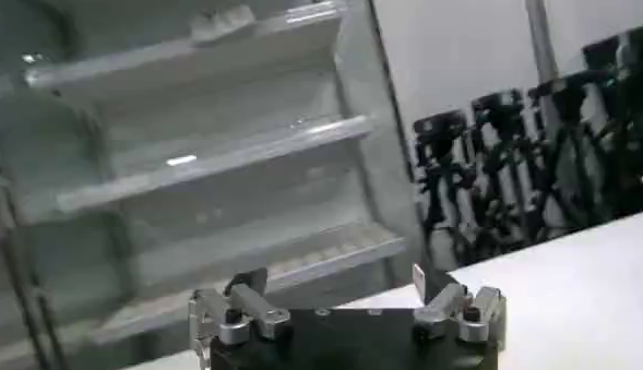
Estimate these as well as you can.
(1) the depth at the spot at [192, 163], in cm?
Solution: 95.7
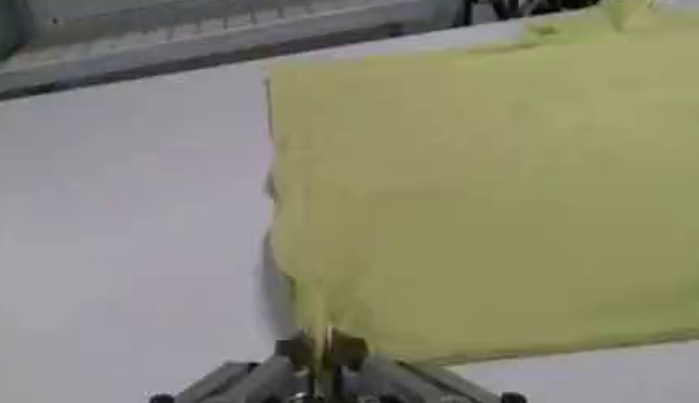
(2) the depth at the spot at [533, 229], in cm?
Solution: 28.8
